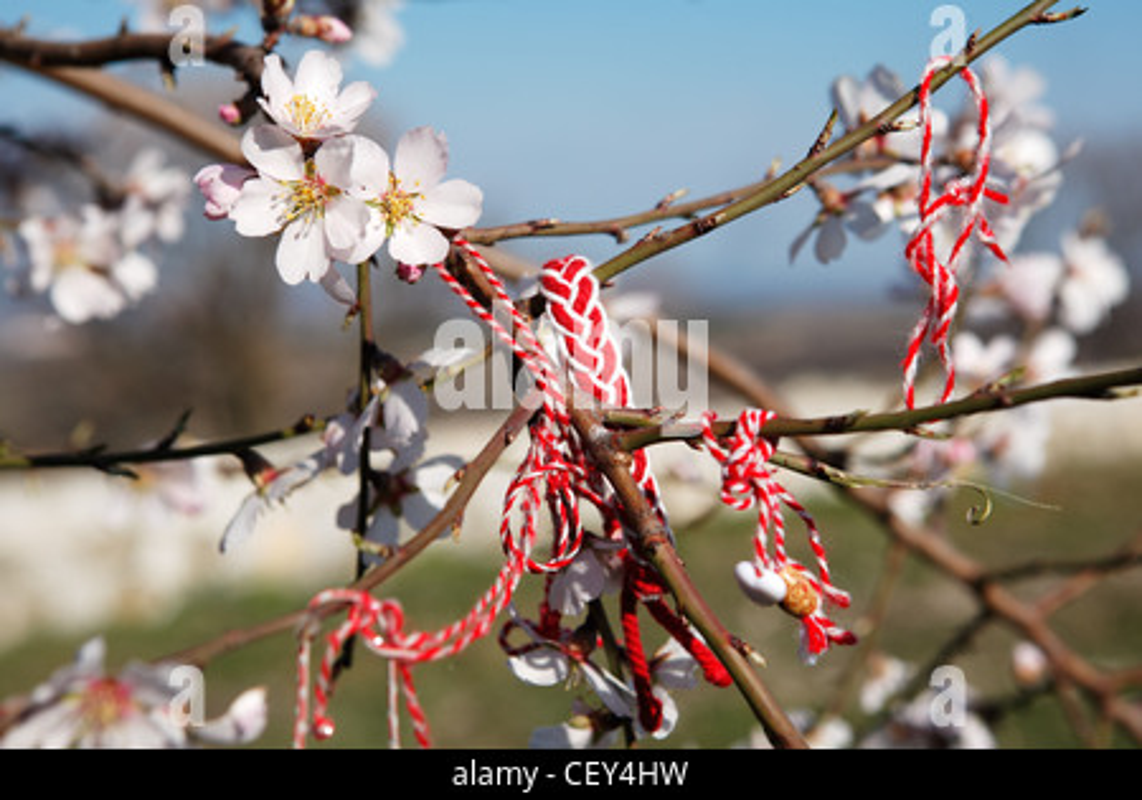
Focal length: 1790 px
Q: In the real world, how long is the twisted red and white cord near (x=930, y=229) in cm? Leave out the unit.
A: 8.1
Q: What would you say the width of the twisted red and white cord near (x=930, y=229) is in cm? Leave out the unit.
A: 1.9
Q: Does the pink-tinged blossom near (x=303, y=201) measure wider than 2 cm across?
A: yes
